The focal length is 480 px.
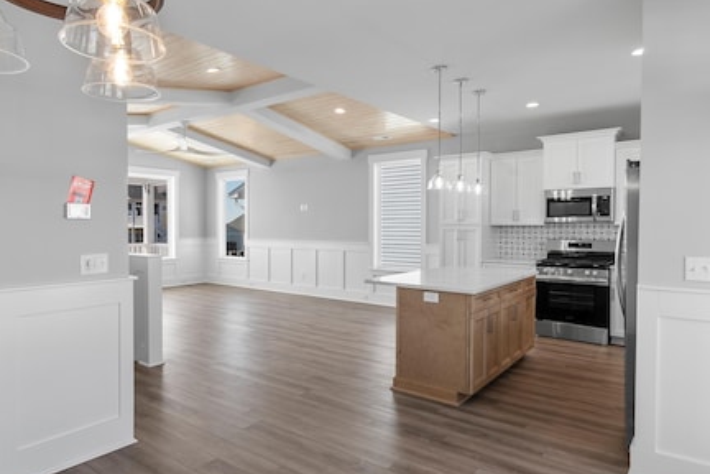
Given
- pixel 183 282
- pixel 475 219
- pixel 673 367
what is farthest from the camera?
pixel 183 282

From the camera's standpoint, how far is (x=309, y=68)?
398 centimetres

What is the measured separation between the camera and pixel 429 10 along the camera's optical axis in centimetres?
302

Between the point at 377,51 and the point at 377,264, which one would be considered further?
the point at 377,264

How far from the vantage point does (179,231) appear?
1008cm

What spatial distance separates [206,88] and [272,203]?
13.3ft

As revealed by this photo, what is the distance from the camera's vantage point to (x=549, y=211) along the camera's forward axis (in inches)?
247

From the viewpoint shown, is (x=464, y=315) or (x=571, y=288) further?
(x=571, y=288)

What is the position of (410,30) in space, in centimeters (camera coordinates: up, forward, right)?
(141, 331, 36)

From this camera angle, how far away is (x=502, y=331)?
4.27 metres

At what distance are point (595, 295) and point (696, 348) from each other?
10.6ft

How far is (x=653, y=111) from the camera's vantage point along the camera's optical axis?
2634 millimetres

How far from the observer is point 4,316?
223cm

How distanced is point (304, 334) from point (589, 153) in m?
3.96

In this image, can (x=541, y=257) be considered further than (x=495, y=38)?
Yes

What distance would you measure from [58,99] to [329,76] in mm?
2362

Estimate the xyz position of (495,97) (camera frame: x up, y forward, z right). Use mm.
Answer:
(1450, 5173, 1431)

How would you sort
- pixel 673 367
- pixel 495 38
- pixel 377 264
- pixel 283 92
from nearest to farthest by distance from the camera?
pixel 673 367
pixel 495 38
pixel 283 92
pixel 377 264

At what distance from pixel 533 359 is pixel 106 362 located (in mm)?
3986

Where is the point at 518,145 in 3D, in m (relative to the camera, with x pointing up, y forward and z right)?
(1.26, 6.88, 2.21)

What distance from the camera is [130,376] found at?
282cm

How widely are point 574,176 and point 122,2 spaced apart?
576 centimetres

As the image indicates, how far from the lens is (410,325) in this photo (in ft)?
12.7
